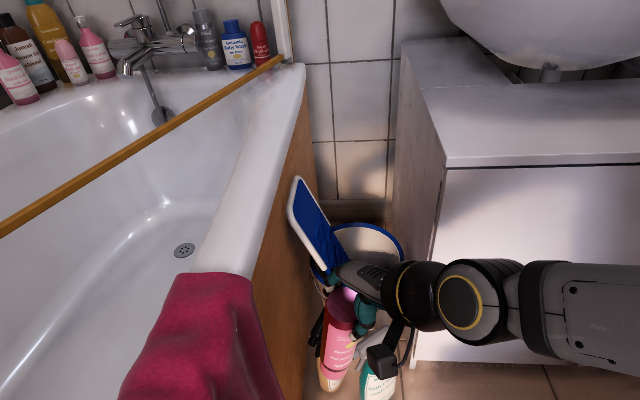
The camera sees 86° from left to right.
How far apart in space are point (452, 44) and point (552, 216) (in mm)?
502

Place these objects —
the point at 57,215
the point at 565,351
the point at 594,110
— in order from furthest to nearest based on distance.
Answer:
1. the point at 57,215
2. the point at 594,110
3. the point at 565,351

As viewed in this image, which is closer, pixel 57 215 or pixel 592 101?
pixel 592 101

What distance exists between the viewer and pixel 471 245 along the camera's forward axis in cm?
53.9

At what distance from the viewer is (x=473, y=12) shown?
50.4cm

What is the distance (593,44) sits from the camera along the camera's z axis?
1.545 ft

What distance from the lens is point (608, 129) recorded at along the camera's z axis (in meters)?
0.464

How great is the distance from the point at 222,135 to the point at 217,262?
616 mm

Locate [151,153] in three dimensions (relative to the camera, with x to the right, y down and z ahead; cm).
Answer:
(-47.5, -13.1, 97.5)

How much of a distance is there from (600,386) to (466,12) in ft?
2.789

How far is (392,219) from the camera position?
3.887 feet

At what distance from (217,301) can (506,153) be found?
0.385m

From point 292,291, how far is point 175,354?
44.0 cm

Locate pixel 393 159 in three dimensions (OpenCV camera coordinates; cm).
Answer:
(23.2, -12.8, 109.3)

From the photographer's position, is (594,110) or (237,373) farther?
(594,110)

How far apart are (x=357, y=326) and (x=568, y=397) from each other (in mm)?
678

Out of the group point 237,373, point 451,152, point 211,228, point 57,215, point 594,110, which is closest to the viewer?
point 237,373

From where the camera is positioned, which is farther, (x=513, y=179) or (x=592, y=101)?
(x=592, y=101)

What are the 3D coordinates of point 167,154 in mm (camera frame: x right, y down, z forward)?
(-432, -129, 979)

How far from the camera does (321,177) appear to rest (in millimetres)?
1158

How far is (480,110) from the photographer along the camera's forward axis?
0.537 metres

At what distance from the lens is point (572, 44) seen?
0.479 m

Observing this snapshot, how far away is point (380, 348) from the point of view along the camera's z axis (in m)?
0.290
